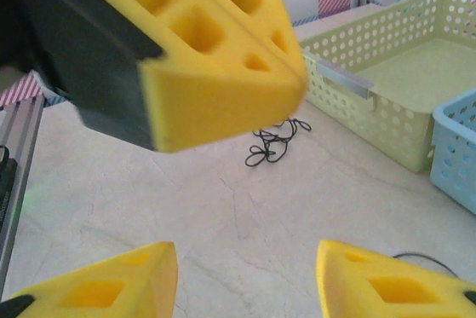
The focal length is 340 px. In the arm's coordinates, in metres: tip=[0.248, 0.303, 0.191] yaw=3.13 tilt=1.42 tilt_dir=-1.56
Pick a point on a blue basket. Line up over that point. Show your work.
Blue basket: pixel (474, 169)
Where the gripper would land: below the picture
Error right in the picture ≈ 0.165 m
Error up in the picture ≈ 0.141 m
Picture right, in the arm's axes = (cos(yaw), sin(yaw)) = (cos(3.13), sin(3.13)) = (-1.000, 0.012)
Picture up, in the arm's axes = (-sin(yaw), cos(yaw)) = (-0.012, -1.000)
Move = error right × picture right + error up × picture up = 0.165 × (-1.000, 0.012) + 0.141 × (-0.012, -1.000) = (-0.167, -0.139) m
Goal = tip + move = (0.248, 0.303) + (-0.167, -0.139) = (0.081, 0.164) m
Distance to move = √((-0.167)² + (-0.139)²) = 0.217 m
Already lined up (within 0.02 m)? 0.217 ≥ 0.02, so no
